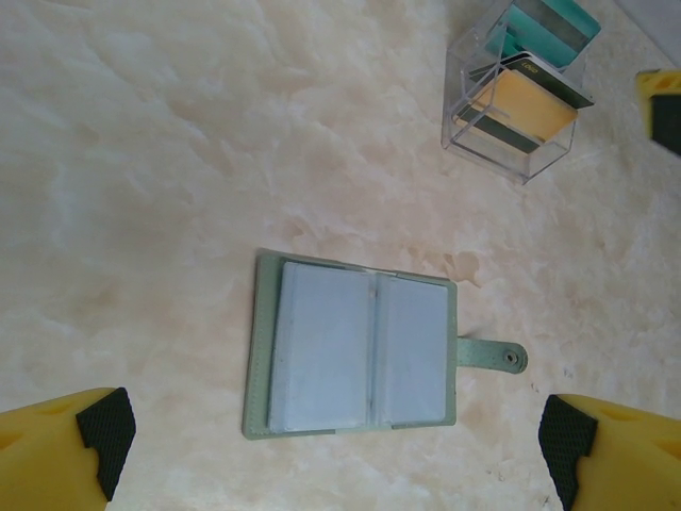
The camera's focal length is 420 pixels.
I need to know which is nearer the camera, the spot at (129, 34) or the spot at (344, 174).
The spot at (129, 34).
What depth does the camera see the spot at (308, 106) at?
27.9 centimeters.
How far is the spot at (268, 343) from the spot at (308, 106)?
15.6 centimeters.
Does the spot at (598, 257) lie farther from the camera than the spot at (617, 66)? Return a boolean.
False
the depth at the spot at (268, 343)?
24.2 centimeters.
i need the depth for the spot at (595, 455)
7.6 centimeters.
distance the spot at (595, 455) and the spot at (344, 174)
23.4 centimeters.
